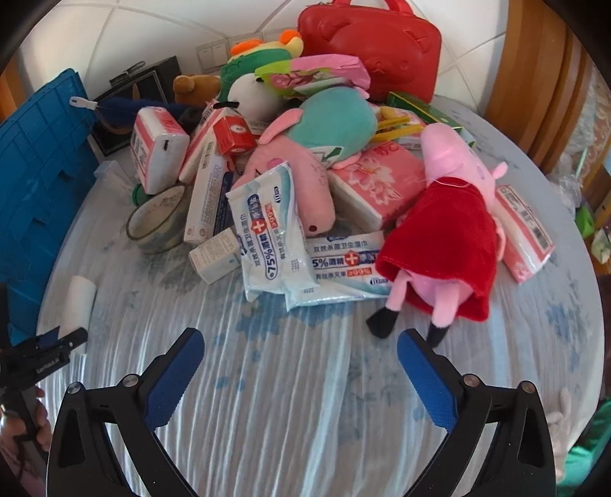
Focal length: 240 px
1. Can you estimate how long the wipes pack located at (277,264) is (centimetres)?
11.0
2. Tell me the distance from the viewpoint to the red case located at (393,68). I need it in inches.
12.5
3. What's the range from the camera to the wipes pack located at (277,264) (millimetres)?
204
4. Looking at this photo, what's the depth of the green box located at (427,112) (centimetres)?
31.2
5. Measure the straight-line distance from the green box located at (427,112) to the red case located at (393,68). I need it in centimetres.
12.1
